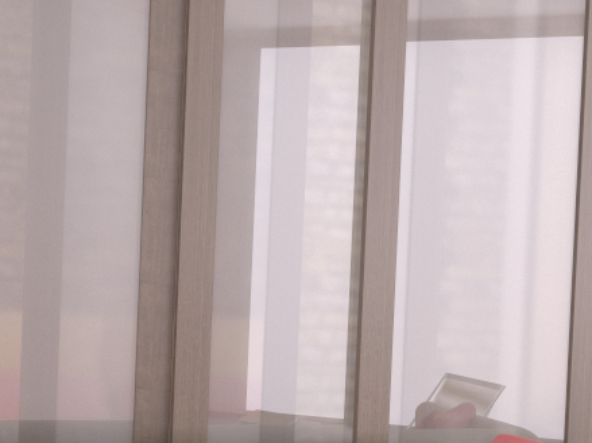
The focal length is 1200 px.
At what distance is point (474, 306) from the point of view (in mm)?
3599

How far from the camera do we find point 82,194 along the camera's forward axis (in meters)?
3.37

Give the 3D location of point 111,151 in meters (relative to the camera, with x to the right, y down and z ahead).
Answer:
(-0.52, -0.19, 3.39)

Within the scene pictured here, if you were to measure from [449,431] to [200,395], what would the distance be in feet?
2.53

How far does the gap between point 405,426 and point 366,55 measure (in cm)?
111

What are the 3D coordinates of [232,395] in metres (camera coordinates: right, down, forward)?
(-0.18, 0.50, 3.43)

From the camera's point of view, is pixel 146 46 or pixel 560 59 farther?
pixel 560 59

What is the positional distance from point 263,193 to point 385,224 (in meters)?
0.37

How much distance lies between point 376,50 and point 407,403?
3.42 ft

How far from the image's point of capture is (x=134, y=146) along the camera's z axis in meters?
3.41

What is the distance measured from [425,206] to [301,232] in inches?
15.0

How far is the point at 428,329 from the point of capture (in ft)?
11.7

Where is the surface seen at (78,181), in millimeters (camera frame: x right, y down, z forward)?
(-602, -110, 3365)

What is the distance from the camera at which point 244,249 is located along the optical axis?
345 cm

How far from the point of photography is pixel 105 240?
3380 mm

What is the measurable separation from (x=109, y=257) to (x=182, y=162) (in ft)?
1.11

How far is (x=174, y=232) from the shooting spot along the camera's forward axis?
3.42 m

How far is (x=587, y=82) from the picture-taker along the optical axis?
146 inches

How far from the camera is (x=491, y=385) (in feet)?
11.8

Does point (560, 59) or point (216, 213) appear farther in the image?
point (560, 59)

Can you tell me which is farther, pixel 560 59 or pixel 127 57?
pixel 560 59
